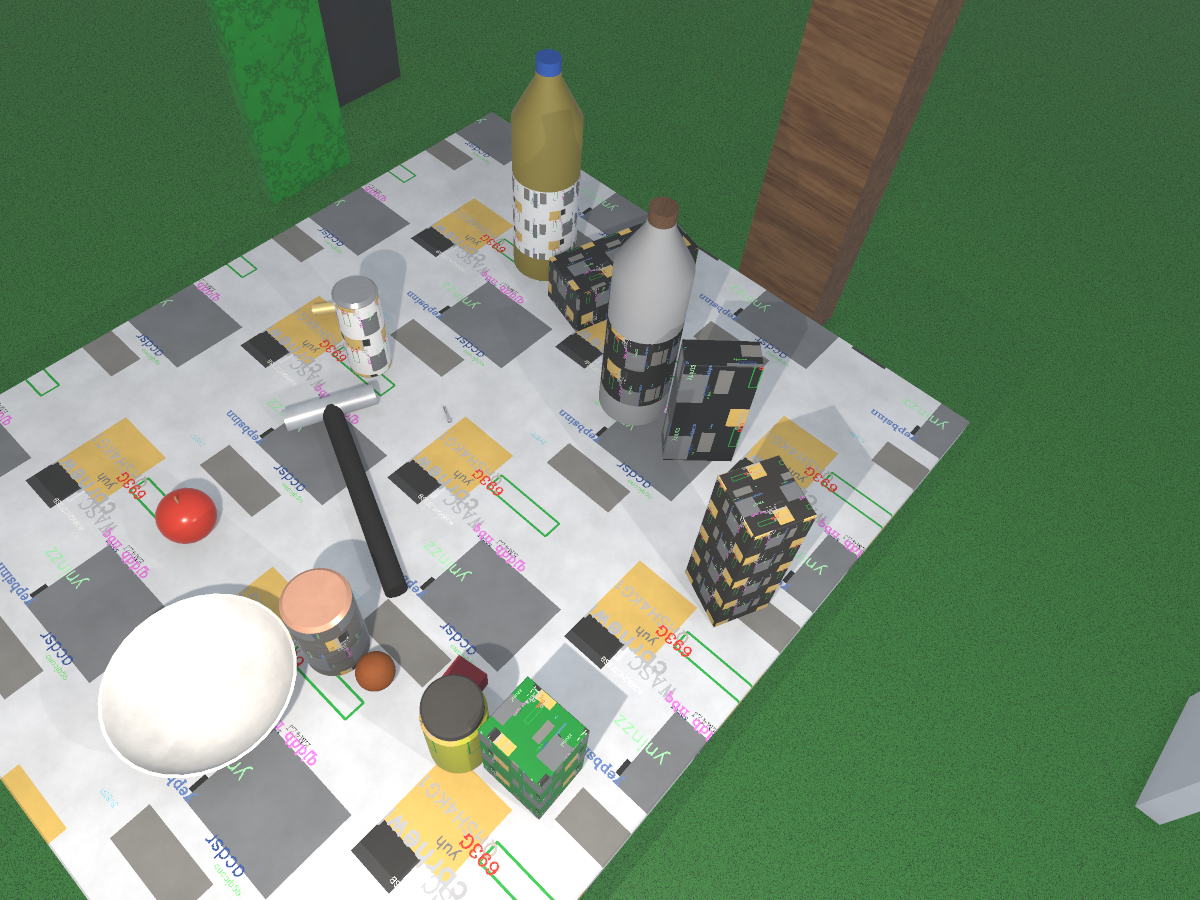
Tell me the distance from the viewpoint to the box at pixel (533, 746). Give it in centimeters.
74 cm
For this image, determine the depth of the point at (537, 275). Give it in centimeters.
121 cm
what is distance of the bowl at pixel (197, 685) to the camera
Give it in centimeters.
87 cm
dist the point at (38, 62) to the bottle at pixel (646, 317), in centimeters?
298 cm
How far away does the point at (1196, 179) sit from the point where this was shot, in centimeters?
298 cm
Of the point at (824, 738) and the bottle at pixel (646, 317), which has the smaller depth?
the bottle at pixel (646, 317)
